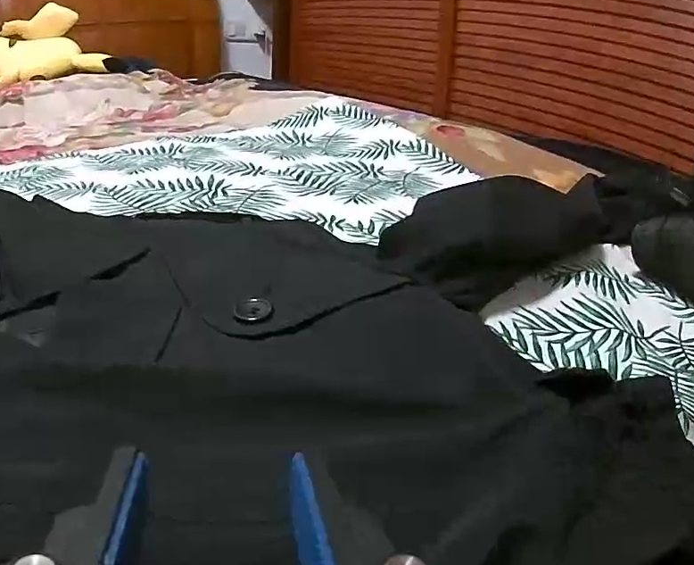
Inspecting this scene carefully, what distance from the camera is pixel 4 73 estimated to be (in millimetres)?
1230

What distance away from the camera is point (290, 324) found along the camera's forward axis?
31.2 centimetres

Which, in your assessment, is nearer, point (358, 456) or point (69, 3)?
point (358, 456)

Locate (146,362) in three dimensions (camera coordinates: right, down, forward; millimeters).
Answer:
(-105, 42, 272)

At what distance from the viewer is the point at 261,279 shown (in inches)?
13.88

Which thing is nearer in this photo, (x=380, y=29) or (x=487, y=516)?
(x=487, y=516)

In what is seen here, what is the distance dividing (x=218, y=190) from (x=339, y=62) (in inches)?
39.31

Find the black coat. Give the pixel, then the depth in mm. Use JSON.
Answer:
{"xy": [137, 373], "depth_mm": 247}

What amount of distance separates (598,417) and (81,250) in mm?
343

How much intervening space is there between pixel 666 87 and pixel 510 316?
0.624m

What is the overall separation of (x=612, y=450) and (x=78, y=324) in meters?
0.285

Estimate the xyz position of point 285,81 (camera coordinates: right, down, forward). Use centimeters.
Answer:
(-17.2, -63.9, 165.9)

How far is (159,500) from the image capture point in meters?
0.182

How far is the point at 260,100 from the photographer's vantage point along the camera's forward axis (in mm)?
1115

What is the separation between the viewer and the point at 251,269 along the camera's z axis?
0.364 meters

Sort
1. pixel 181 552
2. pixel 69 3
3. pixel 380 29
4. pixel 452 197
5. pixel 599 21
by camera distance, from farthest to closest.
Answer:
pixel 69 3, pixel 380 29, pixel 599 21, pixel 452 197, pixel 181 552

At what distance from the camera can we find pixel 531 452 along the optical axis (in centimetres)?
20.2

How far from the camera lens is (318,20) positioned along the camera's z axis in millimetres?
1488
